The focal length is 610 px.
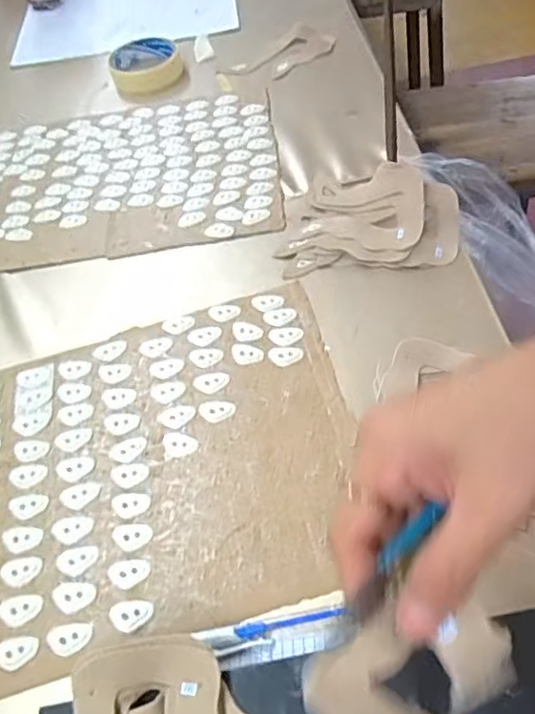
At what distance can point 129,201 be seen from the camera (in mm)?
598

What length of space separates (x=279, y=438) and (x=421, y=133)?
0.697m

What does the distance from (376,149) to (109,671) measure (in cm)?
48.4

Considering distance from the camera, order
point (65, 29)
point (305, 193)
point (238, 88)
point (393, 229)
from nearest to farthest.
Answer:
point (393, 229) → point (305, 193) → point (238, 88) → point (65, 29)

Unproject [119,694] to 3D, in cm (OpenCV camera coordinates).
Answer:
(-7.2, 16.6, 30.7)

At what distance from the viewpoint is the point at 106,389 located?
46.5 centimetres

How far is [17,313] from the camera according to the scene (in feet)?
1.776

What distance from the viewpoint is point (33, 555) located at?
1.302 ft

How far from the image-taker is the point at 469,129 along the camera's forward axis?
0.941m

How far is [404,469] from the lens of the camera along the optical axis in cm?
20.9

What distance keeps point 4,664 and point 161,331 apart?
245 millimetres

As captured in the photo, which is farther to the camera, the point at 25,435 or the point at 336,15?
the point at 336,15

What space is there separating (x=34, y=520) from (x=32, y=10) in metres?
0.775

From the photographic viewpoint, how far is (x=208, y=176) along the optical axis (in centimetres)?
60.0

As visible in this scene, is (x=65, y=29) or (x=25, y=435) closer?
(x=25, y=435)

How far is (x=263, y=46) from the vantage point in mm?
739

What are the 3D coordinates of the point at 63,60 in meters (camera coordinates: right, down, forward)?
(-0.262, -0.383, 0.796)

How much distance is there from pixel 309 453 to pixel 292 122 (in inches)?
15.19

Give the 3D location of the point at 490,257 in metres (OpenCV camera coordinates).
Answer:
(0.189, -0.084, 0.500)

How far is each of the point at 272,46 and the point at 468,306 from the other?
46.7 centimetres

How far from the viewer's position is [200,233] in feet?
1.827

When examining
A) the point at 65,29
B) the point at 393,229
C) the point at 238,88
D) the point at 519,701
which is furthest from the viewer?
the point at 65,29

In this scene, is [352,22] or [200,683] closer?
[200,683]
